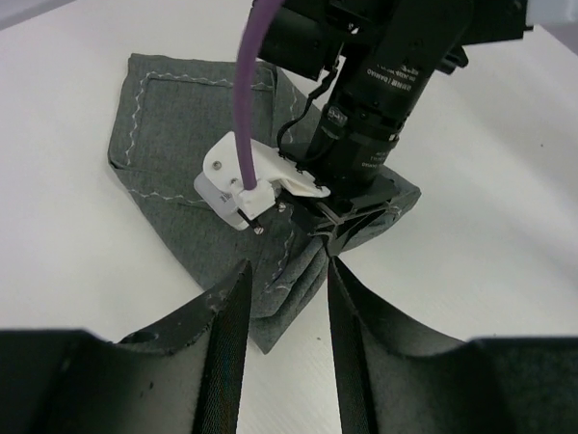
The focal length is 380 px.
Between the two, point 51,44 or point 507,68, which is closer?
point 51,44

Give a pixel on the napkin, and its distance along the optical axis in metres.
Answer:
(180, 141), 0.410 metres

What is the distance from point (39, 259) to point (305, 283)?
0.25m

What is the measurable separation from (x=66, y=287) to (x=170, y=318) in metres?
0.31

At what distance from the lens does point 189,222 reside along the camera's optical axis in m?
0.38

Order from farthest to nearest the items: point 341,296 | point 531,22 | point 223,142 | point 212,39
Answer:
point 212,39
point 223,142
point 531,22
point 341,296

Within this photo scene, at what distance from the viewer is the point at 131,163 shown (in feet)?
1.28

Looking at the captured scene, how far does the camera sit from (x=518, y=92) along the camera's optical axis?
1.659 feet

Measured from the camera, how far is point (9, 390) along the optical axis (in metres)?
0.03

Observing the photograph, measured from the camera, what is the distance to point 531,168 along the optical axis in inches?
18.13

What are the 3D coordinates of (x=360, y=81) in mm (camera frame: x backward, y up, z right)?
(-234, 84, 45)

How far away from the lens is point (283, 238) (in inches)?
14.69

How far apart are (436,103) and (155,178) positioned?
13.94 inches

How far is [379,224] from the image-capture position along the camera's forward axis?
37.2 centimetres

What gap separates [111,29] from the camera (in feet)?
1.50

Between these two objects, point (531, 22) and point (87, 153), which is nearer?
point (531, 22)

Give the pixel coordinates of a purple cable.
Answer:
(243, 94)

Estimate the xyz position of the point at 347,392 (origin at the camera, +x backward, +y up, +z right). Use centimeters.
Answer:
(-9.9, -4.6, 1.5)

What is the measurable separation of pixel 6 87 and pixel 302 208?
376 millimetres
